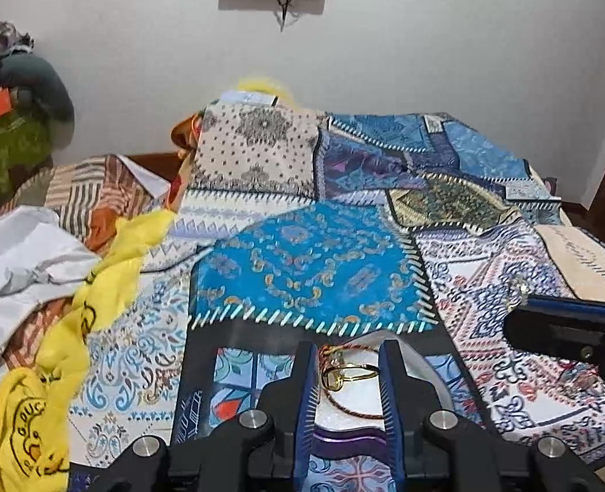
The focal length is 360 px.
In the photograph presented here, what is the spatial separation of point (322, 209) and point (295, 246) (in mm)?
116

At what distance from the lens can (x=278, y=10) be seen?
3.908ft

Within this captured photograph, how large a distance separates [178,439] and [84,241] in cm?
68.0

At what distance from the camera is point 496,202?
0.556 metres

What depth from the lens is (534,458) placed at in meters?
0.054

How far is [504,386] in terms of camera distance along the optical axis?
0.198 metres

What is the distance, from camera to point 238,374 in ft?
0.784

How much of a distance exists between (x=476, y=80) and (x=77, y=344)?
1.744m

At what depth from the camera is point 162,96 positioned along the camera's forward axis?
1349 millimetres

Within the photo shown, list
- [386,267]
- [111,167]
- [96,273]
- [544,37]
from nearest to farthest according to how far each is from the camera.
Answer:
[386,267], [96,273], [111,167], [544,37]

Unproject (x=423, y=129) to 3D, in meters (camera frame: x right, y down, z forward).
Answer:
(0.302, -0.302, 0.836)

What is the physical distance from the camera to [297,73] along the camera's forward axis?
1.361 m

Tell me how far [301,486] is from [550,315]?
105 millimetres

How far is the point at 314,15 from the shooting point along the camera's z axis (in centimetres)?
121.4

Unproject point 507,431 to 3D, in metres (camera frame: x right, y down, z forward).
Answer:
(0.123, 0.114, 0.169)

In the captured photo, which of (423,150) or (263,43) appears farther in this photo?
(263,43)

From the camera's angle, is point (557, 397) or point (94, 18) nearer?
point (557, 397)

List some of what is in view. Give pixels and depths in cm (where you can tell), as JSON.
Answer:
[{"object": "gold ring", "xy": [349, 374]}, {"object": "thin reddish cord bracelet", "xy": [349, 411]}, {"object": "patterned bedspread", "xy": [315, 266], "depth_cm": 34.7}]
